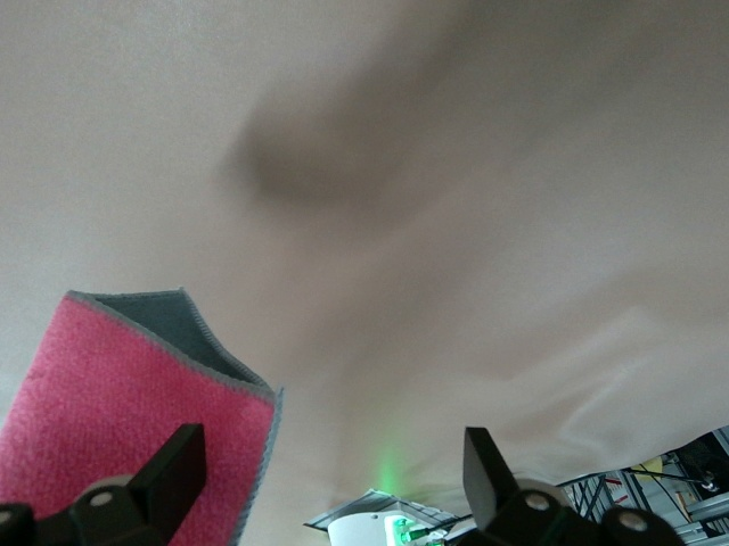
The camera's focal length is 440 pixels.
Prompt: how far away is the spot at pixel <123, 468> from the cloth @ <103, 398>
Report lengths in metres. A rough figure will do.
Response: The straight-line distance between the cloth @ <103, 398> and the spot at pixel <123, 468> is 0.03 m.

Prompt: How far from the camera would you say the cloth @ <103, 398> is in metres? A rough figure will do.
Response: The range from the camera to the cloth @ <103, 398> is 0.17 m.

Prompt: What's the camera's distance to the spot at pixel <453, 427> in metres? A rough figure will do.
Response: In camera coordinates, the spot at pixel <453, 427> has a depth of 0.58 m.

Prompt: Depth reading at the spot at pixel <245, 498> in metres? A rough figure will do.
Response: From the lens, the spot at pixel <245, 498> is about 0.16 m away.

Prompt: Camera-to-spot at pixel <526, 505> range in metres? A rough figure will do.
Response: The depth of the spot at pixel <526, 505> is 0.10 m.

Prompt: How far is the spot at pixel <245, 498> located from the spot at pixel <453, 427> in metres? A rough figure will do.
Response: The straight-line distance between the spot at pixel <245, 498> and the spot at pixel <453, 427> is 0.47 m.

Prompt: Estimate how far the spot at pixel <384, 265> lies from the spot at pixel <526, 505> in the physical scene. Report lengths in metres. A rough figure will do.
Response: The segment joining the spot at pixel <526, 505> and the spot at pixel <384, 265> has a length of 0.30 m.

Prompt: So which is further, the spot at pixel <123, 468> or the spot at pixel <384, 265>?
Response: Between the spot at pixel <123, 468> and the spot at pixel <384, 265>, the greater distance from the camera belongs to the spot at pixel <384, 265>.

